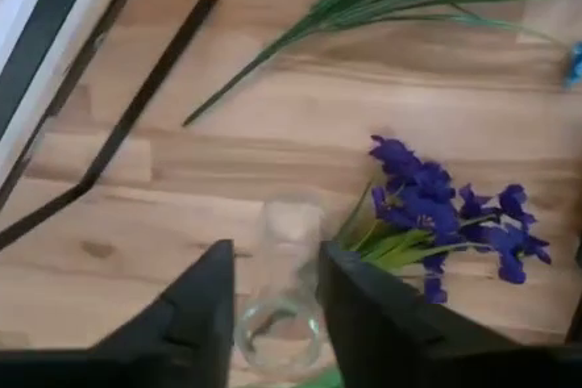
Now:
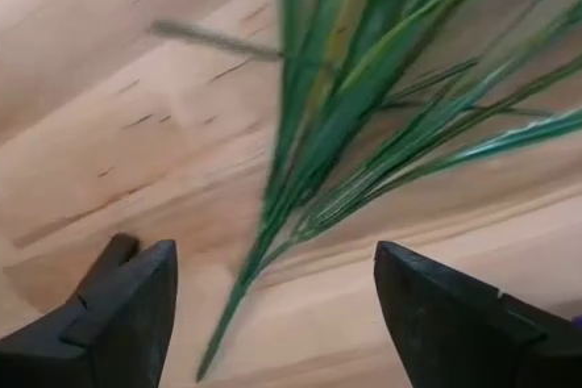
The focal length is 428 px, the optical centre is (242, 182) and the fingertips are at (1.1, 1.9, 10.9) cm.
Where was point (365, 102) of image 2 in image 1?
out of view
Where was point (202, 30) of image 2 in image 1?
out of view
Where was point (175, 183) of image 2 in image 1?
out of view
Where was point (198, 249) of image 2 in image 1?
[251, 22]
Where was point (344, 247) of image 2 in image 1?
[336, 61]
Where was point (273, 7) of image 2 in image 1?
out of view
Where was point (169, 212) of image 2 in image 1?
out of view
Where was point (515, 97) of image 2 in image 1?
out of view
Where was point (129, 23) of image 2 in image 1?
out of view
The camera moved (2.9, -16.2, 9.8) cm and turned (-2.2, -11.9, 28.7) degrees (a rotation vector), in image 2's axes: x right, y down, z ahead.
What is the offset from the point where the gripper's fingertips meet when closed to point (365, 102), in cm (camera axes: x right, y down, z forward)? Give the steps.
Same point in image 1: out of view, so can't triangulate
Depth by eye ≈ 14.9 cm
Right of the camera = (x − centre x) × depth / focal length = (365 − 242) × 14.9 / 428 = 4.3 cm
Down from the camera = (y − centre y) × depth / focal length = (102 − 182) × 14.9 / 428 = -2.8 cm
From the fingertips = (right, down, depth) − fingertips = (4.3, -2.8, 14.9) − (1.1, 1.9, 10.9) = (3.2, -4.7, 4.0) cm
Between the fingers? no
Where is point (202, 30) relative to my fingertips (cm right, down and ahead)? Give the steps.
Same point in image 1: out of view, so can't triangulate
Depth by eye ≈ 15.1 cm
Right of the camera = (x − centre x) × depth / focal length = (202 − 242) × 15.1 / 428 = -1.4 cm
Down from the camera = (y − centre y) × depth / focal length = (30 − 182) × 15.1 / 428 = -5.4 cm
From the fingertips = (right, down, depth) − fingertips = (-1.4, -5.4, 15.1) − (1.1, 1.9, 10.9) = (-2.5, -7.3, 4.2) cm
Between the fingers? no
